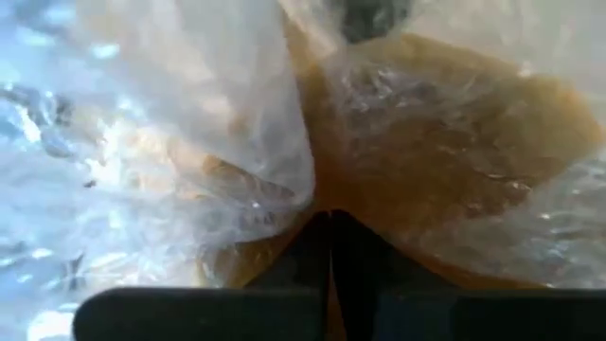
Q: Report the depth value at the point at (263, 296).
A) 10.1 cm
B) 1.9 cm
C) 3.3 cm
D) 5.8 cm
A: C
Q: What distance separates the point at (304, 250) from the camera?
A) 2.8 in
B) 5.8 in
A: A
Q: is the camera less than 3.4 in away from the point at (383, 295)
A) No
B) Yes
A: B
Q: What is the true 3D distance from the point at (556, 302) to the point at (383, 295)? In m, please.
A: 0.027 m
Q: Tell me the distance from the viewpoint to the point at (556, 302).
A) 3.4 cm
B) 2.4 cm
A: A
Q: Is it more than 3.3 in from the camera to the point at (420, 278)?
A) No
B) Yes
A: A
